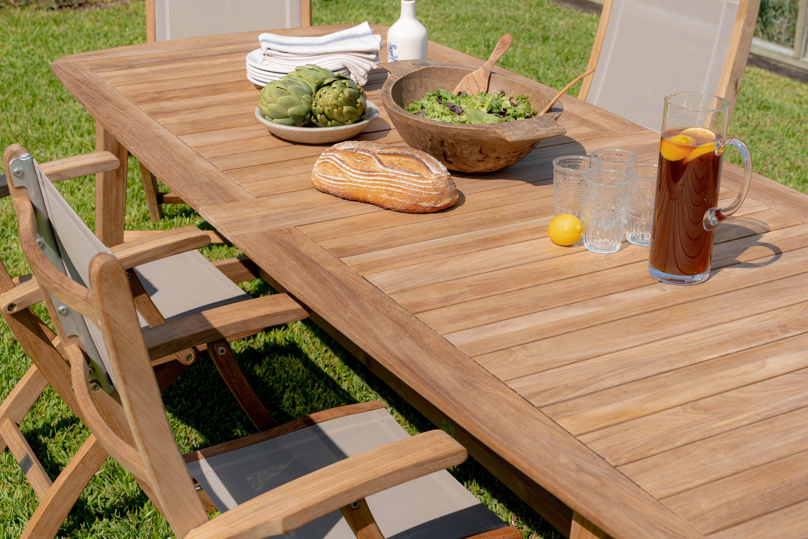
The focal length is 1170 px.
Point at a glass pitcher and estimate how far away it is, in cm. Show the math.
Pixel: (691, 186)
Edge pixels: (679, 283), (703, 94)
Size in the image = √((703 − 679)² + (283 − 94)²) = 191 px
Physical size ≈ 28.8 cm
Distance = focal length × physical size / size in the image = 1170 × 28.8 / 191 = 176.4 cm
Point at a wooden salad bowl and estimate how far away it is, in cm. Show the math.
Pixel: (464, 136)
Edge pixels: (381, 94), (562, 134)
Size in the image = √((562 − 381)² + (134 − 94)²) = 185 px
Physical size ≈ 33.7 cm
Distance = focal length × physical size / size in the image = 1170 × 33.7 / 185 = 213.1 cm
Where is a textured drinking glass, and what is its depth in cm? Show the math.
Pixel: (641, 203)
Edge pixels: (638, 245), (643, 162)
Size in the image = √((643 − 638)² + (245 − 162)²) = 83 px
Physical size ≈ 13.7 cm
Distance = focal length × physical size / size in the image = 1170 × 13.7 / 83 = 193.1 cm
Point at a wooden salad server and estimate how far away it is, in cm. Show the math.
Pixel: (485, 71)
Edge pixels: (465, 92), (512, 35)
Size in the image = √((512 − 465)² + (92 − 35)²) = 74 px
Physical size ≈ 14.6 cm
Distance = focal length × physical size / size in the image = 1170 × 14.6 / 74 = 230.8 cm
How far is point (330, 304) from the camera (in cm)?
176.4
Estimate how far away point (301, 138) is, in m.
2.298
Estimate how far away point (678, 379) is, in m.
1.627
